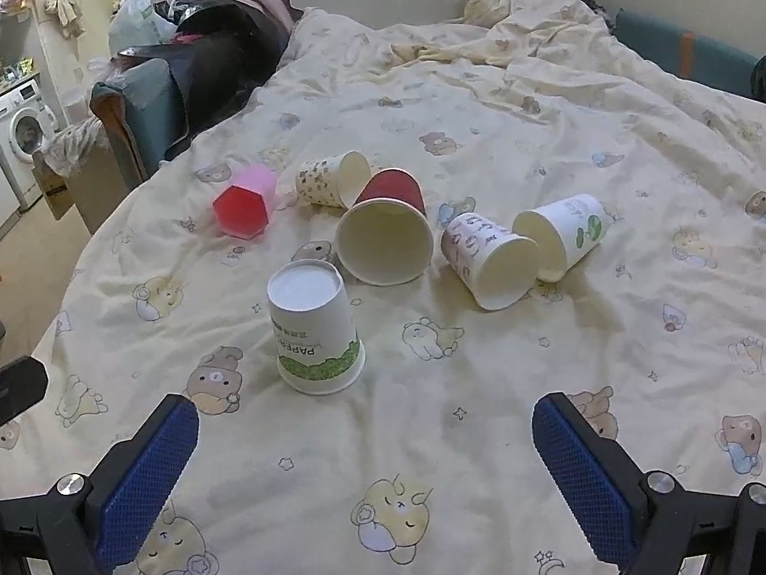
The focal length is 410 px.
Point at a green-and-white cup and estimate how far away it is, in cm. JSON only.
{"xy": [315, 331], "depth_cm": 26.4}
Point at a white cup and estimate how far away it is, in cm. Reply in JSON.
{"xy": [564, 235], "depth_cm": 31.4}
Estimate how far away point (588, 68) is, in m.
0.86
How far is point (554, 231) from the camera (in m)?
0.32
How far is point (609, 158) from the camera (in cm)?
49.7
